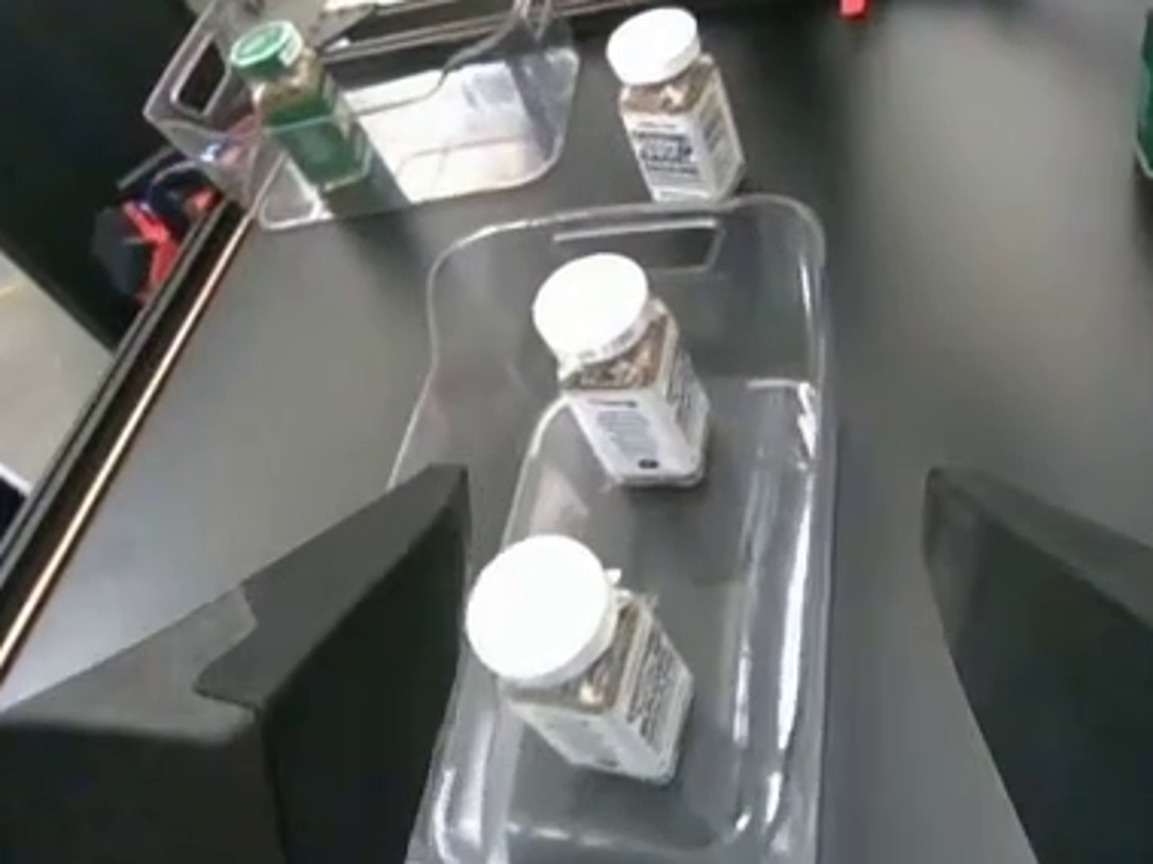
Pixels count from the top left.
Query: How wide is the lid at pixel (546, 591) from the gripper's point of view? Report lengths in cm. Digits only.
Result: 4.6
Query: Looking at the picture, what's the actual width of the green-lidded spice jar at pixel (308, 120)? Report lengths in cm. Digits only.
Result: 5.2
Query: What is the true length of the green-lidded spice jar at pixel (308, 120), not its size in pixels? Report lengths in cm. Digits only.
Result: 11.0
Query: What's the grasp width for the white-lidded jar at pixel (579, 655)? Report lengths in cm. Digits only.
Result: 5.4
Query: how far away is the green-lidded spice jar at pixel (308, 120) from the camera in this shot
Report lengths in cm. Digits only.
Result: 60.9
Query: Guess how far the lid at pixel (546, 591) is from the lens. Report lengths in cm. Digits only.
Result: 30.2
